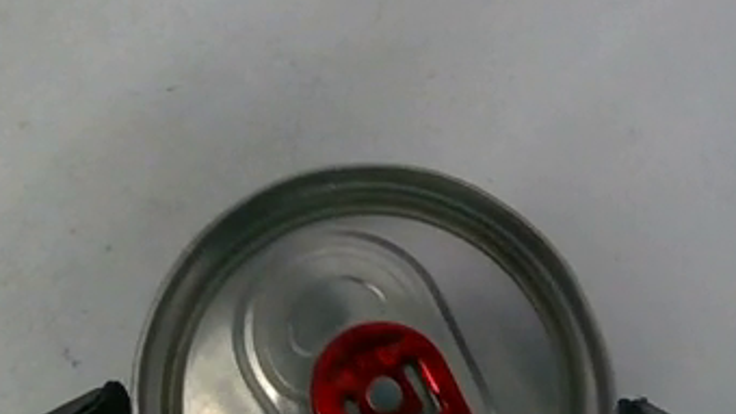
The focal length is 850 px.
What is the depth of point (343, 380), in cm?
8.9
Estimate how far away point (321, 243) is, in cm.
9.1
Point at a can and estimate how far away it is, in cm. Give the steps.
Pixel: (377, 410)
Endpoints: (135, 408), (613, 408)
Span in the image = 613 − 135 = 478 px
Real span ≈ 5.2 cm
Distance from the camera = focal length × real span ÷ span in the image = 850 × 5.2 ÷ 478 = 9.2 cm
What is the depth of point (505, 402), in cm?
9.2
